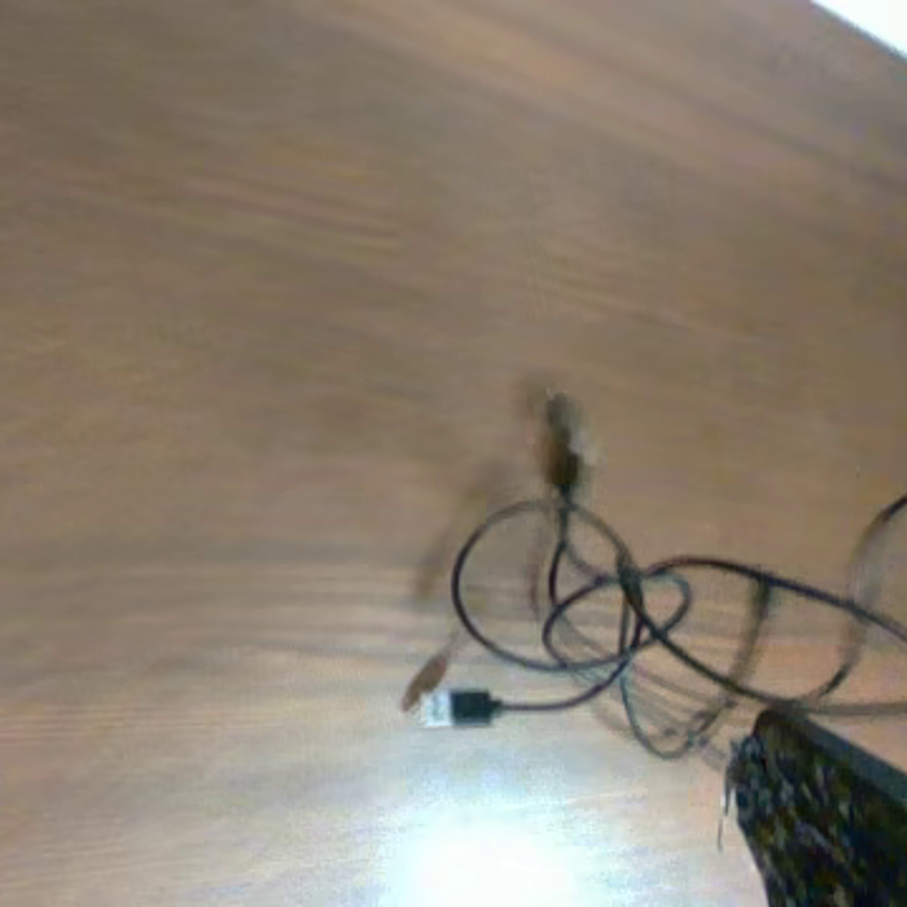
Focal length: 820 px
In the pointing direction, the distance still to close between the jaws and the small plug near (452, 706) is 20.1 centimetres.
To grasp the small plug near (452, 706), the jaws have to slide right.
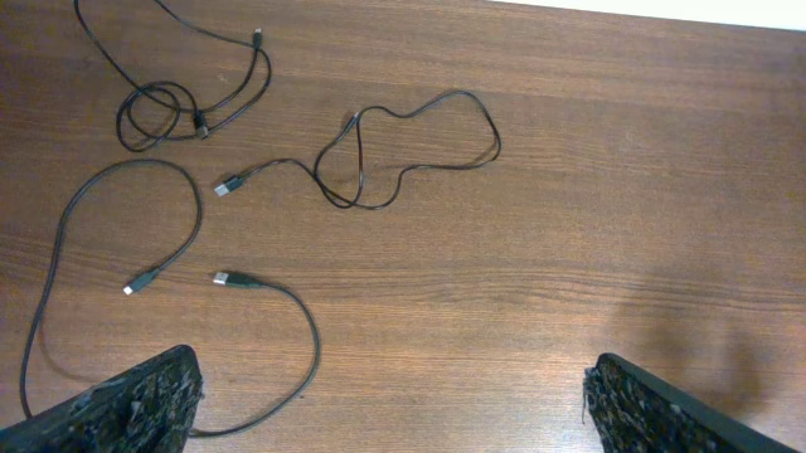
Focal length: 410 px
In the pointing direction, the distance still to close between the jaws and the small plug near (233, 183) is 37.0 centimetres.
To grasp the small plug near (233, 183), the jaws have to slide left.
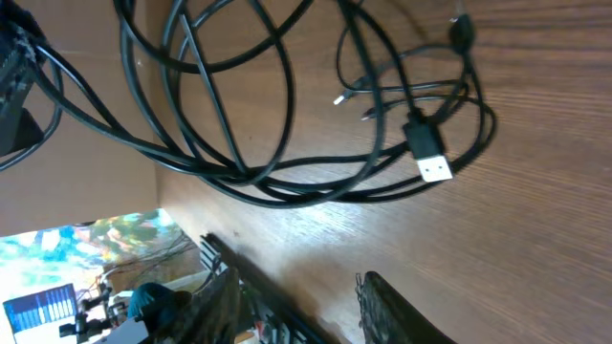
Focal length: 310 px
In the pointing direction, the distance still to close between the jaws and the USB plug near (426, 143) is 6.6 centimetres.
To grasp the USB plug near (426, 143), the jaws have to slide right.
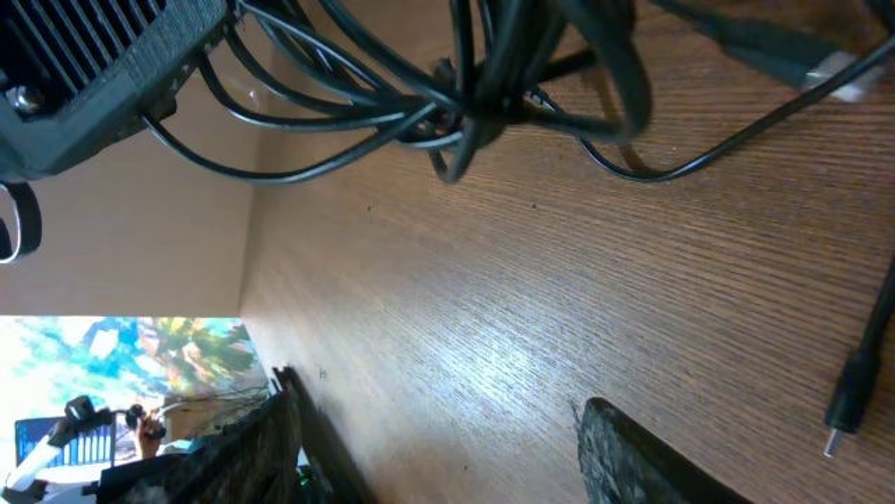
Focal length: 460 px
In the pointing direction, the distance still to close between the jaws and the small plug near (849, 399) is 2.3 centimetres.
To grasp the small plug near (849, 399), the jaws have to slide right.
